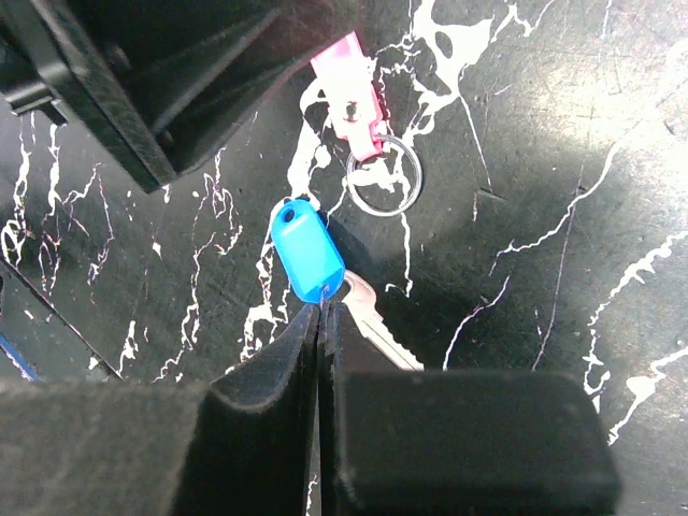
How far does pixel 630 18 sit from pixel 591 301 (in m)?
0.082

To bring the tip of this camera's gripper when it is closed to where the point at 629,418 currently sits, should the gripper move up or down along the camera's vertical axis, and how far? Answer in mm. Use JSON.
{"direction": "down", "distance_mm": 33}

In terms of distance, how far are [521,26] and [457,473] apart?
0.140 meters

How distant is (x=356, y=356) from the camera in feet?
0.304

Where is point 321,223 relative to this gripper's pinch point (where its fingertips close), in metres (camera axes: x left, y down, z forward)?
(0.001, -0.032, 0.019)

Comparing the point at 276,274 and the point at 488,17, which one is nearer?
the point at 488,17

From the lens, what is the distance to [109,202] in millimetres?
237

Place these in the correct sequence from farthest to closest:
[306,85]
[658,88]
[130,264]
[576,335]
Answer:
1. [130,264]
2. [306,85]
3. [576,335]
4. [658,88]

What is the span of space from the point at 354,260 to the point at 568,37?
0.102m

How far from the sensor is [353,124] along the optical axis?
0.507 ft

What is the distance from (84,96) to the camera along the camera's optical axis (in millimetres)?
81

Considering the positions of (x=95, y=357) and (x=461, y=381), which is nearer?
(x=461, y=381)

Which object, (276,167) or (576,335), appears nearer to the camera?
(576,335)

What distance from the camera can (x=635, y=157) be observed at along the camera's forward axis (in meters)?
0.121

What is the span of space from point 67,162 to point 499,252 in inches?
9.81

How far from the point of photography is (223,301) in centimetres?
20.8

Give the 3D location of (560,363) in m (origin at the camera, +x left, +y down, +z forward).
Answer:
(-0.072, 0.034, 0.140)

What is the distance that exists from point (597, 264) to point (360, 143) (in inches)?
3.44

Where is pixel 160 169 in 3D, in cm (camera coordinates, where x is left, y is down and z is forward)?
(4.9, -2.4, 11.1)

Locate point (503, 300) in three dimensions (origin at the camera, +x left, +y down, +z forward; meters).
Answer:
(-0.055, 0.013, 0.145)

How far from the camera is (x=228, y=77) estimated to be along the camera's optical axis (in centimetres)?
12.1

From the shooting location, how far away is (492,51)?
0.133 m

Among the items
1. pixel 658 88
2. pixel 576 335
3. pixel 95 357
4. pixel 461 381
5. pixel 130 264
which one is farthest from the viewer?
pixel 95 357

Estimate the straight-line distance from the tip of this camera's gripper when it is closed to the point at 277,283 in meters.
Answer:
0.047

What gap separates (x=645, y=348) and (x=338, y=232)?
0.111m

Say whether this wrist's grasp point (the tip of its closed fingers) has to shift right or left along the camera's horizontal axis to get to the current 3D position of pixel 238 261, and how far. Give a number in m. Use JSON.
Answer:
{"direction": "left", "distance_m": 0.042}

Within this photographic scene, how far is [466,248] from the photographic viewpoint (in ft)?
0.487
